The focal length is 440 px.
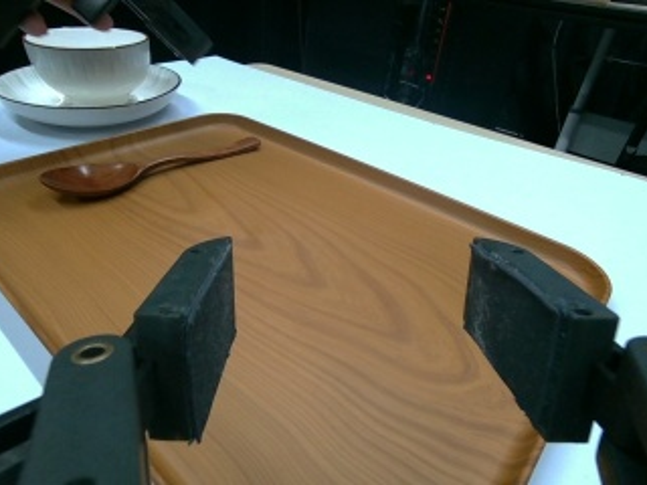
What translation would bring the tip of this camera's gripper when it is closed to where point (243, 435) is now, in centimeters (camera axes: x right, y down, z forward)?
(-3.8, 7.1, 6.1)

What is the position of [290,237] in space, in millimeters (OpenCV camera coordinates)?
(-22, -3, 290)

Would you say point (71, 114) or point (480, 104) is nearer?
point (71, 114)

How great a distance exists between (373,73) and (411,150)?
4.676 ft

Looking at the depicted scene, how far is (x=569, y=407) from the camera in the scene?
7.6 cm

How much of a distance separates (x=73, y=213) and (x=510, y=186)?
1.140 ft

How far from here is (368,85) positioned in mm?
1775

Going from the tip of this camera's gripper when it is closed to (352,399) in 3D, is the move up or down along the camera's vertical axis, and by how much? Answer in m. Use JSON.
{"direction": "down", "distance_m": 0.062}

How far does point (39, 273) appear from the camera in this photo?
0.24 meters

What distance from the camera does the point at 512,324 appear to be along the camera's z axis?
0.09 metres

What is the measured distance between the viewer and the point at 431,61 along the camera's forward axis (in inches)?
70.06

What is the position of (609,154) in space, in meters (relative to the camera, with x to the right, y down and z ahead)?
(1.001, -0.308, 1.553)

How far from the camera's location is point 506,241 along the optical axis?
313mm

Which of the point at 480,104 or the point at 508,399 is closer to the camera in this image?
the point at 508,399

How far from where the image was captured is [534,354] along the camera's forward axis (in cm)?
7.9

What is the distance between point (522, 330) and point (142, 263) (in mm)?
224

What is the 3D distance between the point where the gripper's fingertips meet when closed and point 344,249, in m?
0.17

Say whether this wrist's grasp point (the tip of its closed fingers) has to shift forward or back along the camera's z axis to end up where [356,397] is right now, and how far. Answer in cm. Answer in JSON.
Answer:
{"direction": "forward", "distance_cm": 8.0}

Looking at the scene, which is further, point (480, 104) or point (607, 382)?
point (480, 104)

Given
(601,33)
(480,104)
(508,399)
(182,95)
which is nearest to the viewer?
(508,399)

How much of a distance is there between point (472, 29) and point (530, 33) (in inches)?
8.14

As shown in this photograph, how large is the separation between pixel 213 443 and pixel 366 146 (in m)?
0.33

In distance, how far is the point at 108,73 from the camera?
1.359 feet

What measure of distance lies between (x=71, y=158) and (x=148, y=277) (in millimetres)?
177

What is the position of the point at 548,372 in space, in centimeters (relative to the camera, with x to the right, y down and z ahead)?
(3.8, 2.2, 7.6)

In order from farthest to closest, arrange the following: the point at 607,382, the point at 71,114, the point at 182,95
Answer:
1. the point at 182,95
2. the point at 71,114
3. the point at 607,382

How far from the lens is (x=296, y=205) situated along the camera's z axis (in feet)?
1.07
